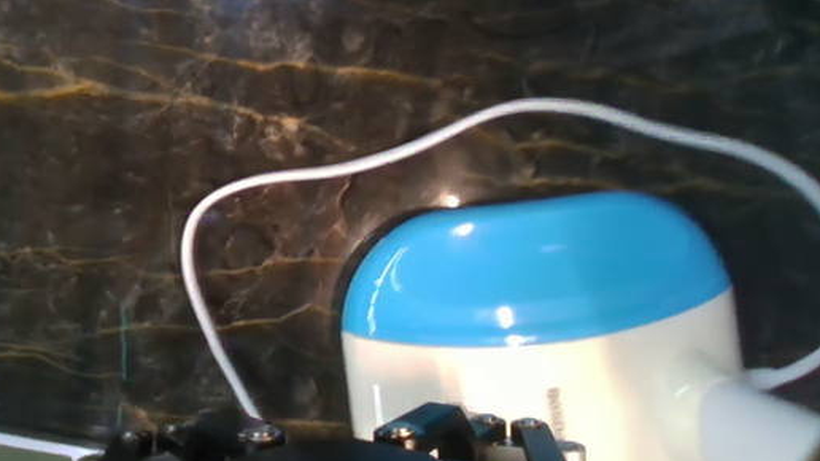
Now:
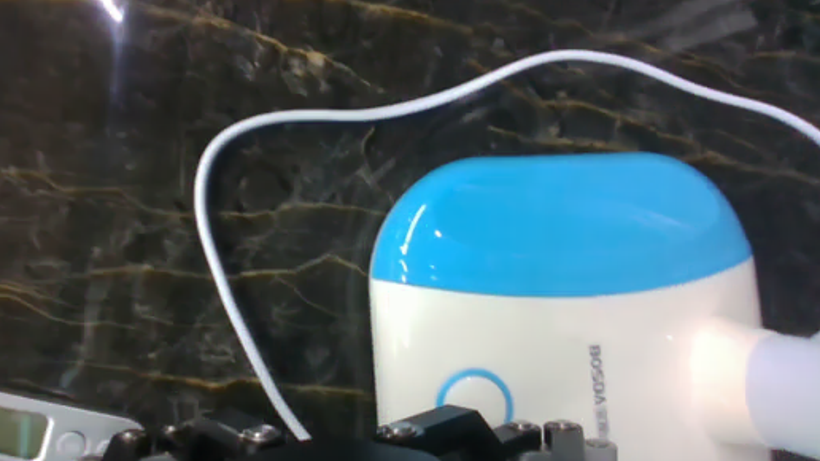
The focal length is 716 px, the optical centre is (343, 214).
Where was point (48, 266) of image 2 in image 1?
[64, 328]
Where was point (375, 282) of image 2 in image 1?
[347, 335]
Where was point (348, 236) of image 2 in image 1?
[327, 285]
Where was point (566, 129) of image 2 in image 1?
[541, 169]
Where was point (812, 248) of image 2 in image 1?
[813, 269]
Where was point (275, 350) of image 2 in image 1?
[264, 392]
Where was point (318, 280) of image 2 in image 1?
[301, 327]
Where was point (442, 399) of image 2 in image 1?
hidden
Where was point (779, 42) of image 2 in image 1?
[780, 58]
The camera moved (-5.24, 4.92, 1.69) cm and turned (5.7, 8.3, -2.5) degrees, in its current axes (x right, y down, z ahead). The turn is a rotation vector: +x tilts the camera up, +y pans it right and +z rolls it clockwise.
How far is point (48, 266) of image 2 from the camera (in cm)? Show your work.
Same point in image 1: (64, 328)
Lens distortion: small
Without the rotation = (64, 328) rotated by (-5.7, -8.3, 2.5) degrees = (-78, 398)
Shift in y = 398 - 266 = 132 px
Pixels from centre = 398 - 214 = 184 px
Depth = (focal length · move down - pixels from centre · move ahead) / shift = (716 · 4.92 - 184 · 1.69) / 132 = (3522.72 - 310.96) / 132 = 3211.76 / 132 = 24.3 cm
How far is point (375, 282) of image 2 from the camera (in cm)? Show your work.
Same point in image 1: (347, 335)
Lens distortion: small
Without the rotation = (347, 335) rotated by (-5.7, -8.3, 2.5) degrees = (234, 409)
Shift in x = 234 - 375 = -141 px
Pixels from centre = 234 - 343 = -109 px
Depth = (focal length · move right - pixels from centre · move ahead) / shift = (716 · (-5.24) - (-109) · 1.69) / (-141) = (-3751.84 - (-184.21)) / (-141) = -3567.63 / (-141) = 25.3 cm
